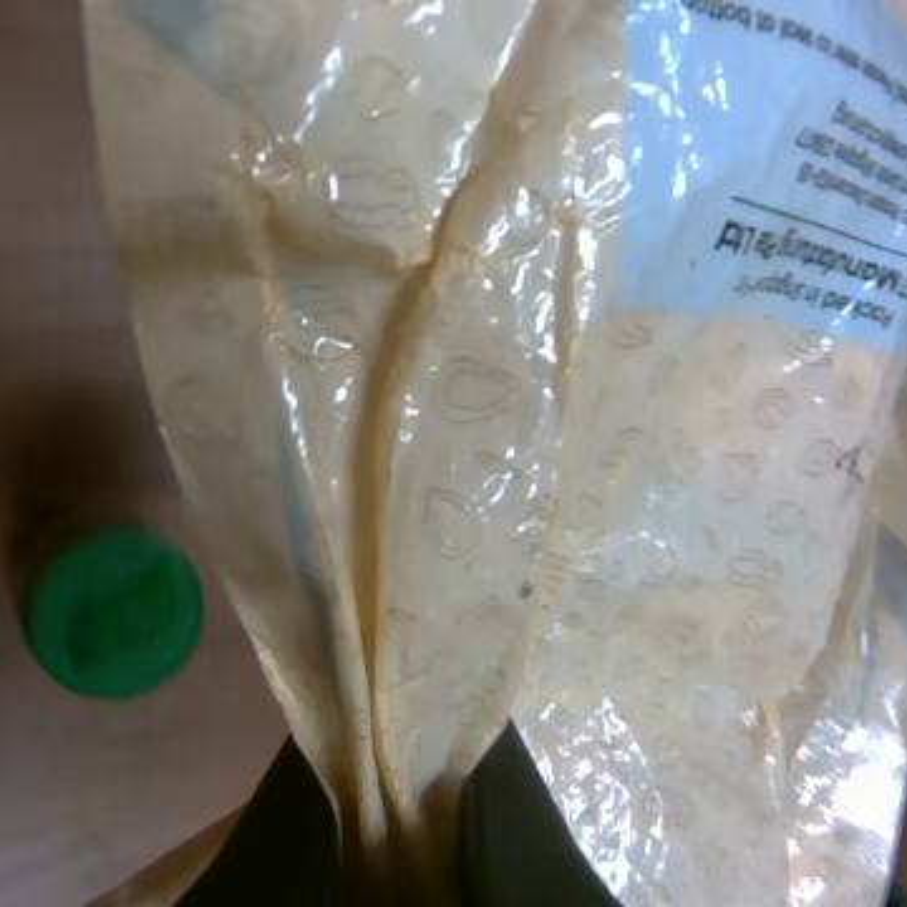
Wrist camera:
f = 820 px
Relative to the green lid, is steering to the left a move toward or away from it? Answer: toward
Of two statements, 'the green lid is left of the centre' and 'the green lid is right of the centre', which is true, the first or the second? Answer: the first
